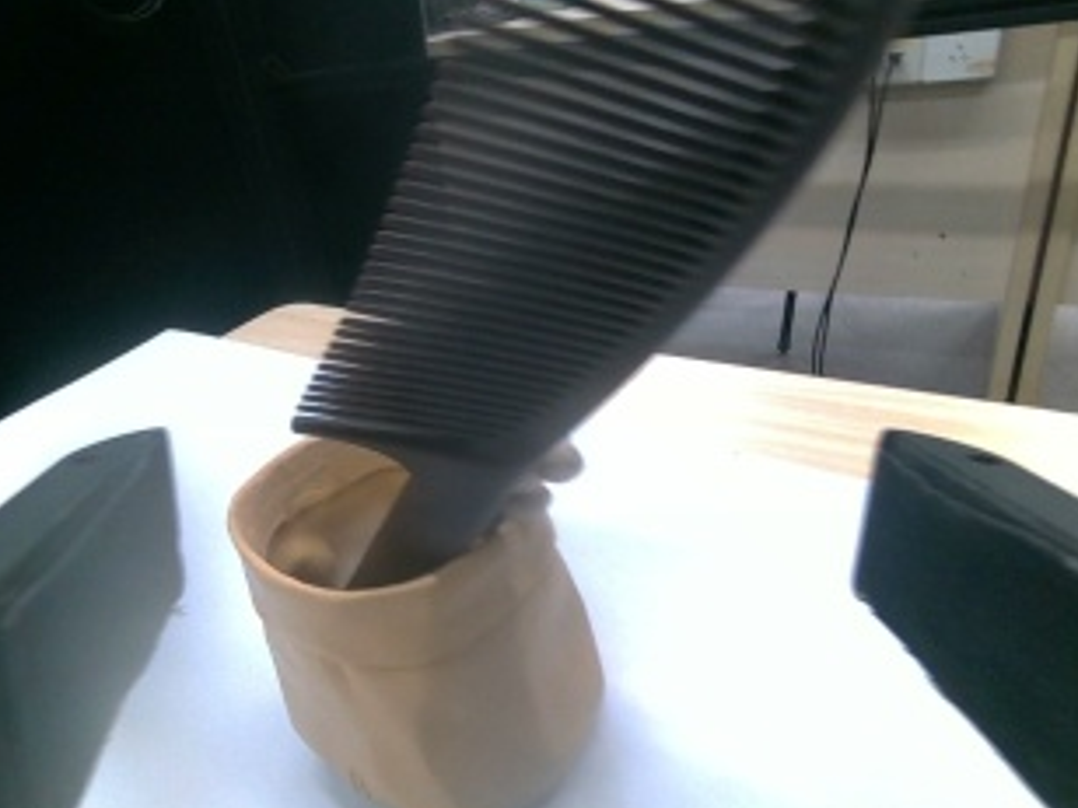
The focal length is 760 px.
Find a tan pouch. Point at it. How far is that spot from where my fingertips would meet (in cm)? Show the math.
Where the fingertips would meet: pixel (506, 455), depth ≈ 11.2 cm
Tan pouch: pixel (425, 666), depth ≈ 15.4 cm
Ahead = object depth − fingertip depth = 15.4 − 11.2 = 4.2 cm
Right of the fingertips ≈ -1.3 cm
Down from the fingertips ≈ 4.5 cm
Distance = √(ahead² + right² + down²) = √(4.2² + (-1.3)² + 4.5²) = 6.3 cm
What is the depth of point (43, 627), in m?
0.063
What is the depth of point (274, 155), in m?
1.373
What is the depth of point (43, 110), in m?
1.192
